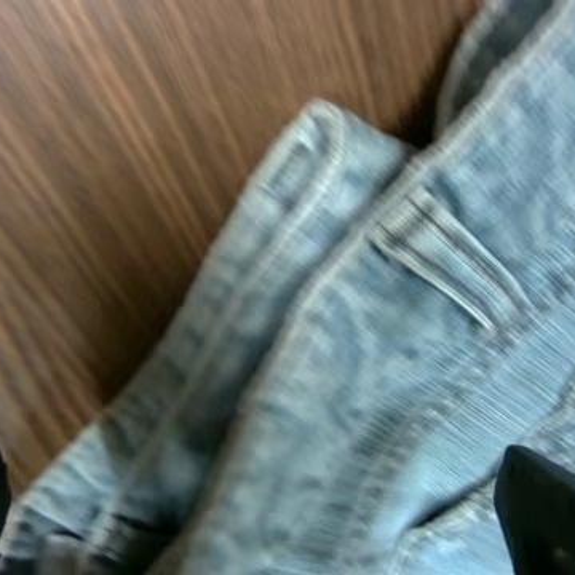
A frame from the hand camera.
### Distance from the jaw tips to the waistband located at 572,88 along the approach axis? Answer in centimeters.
5.2 centimeters forward.

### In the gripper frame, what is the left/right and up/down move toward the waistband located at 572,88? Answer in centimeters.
Shift 7.1 centimeters right and 6.2 centimeters up.

